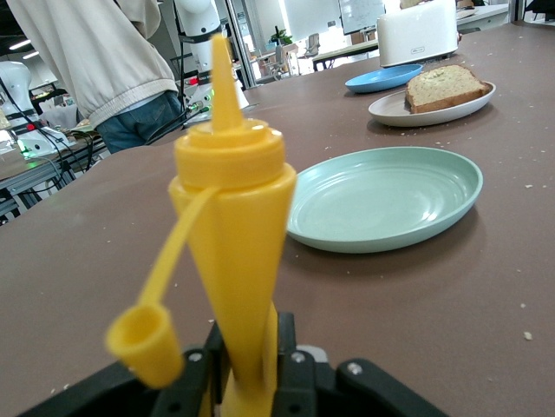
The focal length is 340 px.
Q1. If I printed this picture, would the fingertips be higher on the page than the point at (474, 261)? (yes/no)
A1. No.

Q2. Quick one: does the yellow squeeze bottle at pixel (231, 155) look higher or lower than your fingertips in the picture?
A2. Higher.

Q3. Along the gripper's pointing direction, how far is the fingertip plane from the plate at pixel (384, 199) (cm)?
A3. Around 18.6 cm.

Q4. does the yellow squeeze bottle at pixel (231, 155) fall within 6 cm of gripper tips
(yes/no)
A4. No.

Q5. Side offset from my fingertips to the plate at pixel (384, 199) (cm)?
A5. 12.0 cm to the right.

